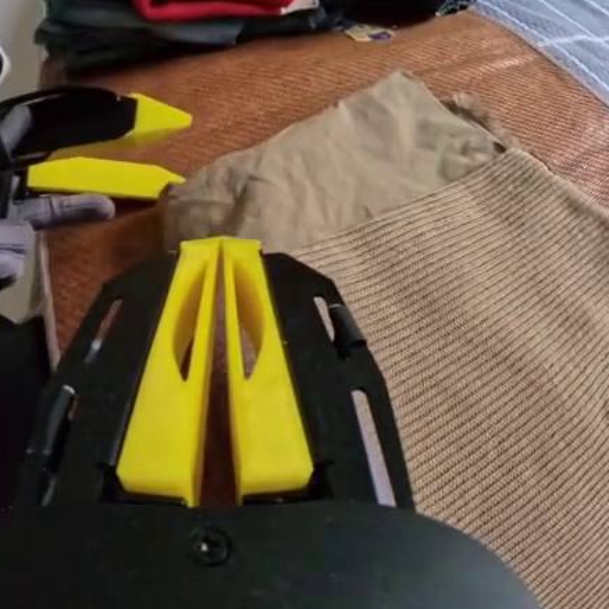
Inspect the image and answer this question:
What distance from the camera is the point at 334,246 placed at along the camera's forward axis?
1.113ft

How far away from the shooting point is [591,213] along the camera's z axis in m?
0.372

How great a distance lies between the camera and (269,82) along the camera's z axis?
1.625 feet

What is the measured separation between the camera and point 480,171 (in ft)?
1.273

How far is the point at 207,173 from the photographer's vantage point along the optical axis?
0.339 m

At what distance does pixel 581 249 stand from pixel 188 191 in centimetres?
40.1

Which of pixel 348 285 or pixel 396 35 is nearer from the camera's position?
pixel 348 285

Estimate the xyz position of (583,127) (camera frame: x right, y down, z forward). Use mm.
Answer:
(427, -242, 472)

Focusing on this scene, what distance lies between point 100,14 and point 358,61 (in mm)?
395

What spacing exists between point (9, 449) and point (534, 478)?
1.384ft

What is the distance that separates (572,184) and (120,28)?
65.2cm

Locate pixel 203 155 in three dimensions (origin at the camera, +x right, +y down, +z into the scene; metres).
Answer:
(-0.117, -0.177, 0.431)

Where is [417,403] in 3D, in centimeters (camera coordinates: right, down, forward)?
(8.6, 7.5, 29.1)

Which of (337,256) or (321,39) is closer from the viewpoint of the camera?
(337,256)

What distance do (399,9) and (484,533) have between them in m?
0.745

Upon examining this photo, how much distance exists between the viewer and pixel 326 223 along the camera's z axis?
0.349m

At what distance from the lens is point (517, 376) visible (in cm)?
29.9

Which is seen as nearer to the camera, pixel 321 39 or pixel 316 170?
pixel 316 170

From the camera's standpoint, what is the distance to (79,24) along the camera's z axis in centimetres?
41.7

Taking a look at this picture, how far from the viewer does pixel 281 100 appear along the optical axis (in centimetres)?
47.9

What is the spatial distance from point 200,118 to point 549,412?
500 mm
